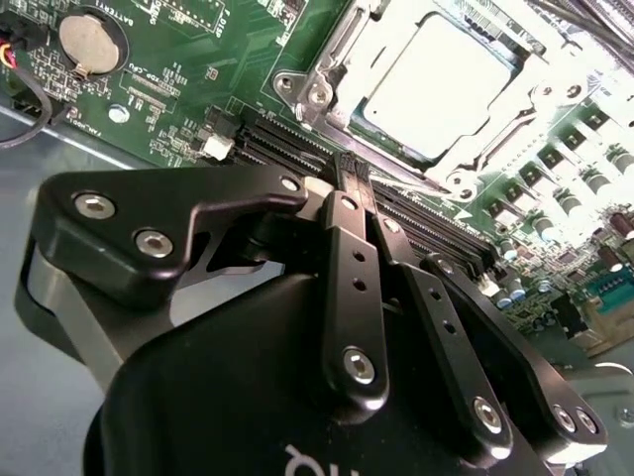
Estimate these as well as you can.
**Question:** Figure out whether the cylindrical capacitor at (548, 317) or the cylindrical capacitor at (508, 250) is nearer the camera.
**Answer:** cylindrical capacitor at (508, 250)

